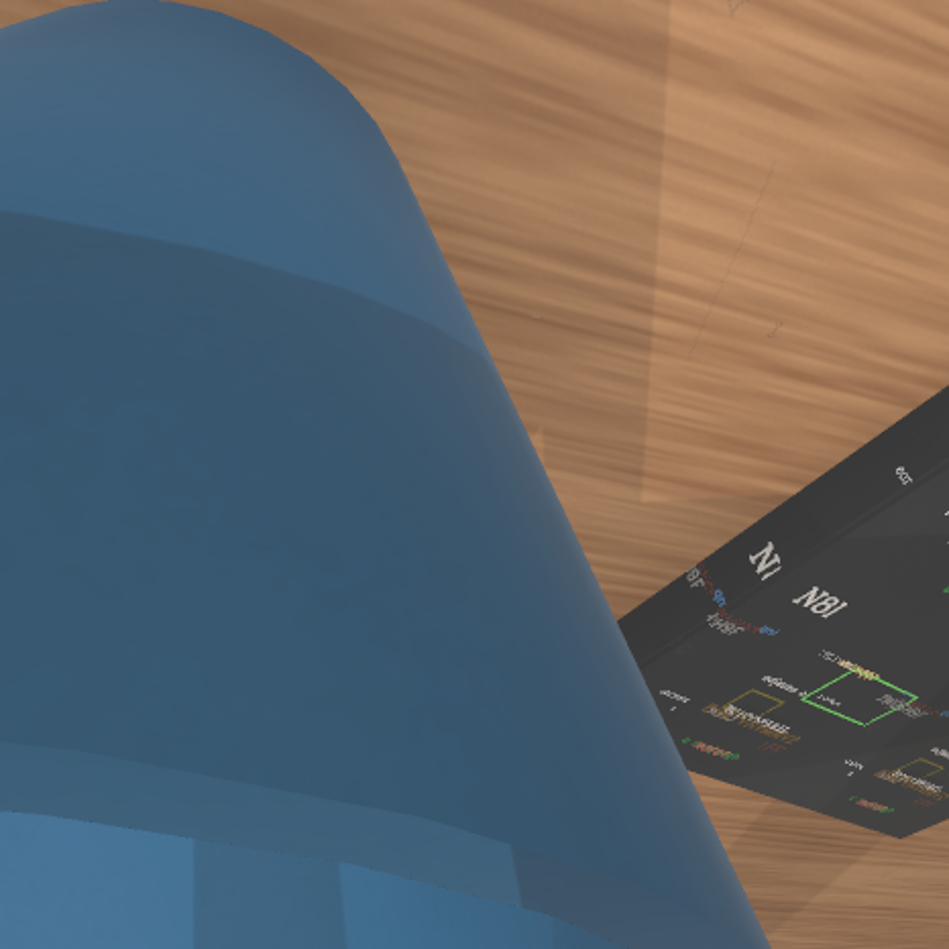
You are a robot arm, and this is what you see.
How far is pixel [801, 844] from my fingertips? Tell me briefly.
It's 20.5 cm.

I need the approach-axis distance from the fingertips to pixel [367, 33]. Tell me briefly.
Estimated 3.1 cm.

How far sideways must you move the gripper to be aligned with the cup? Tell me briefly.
Should be 1.6 cm left.

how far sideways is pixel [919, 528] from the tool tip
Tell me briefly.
Should be 7.6 cm right.

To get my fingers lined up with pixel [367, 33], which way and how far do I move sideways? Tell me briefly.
1.6 cm left, approximately.

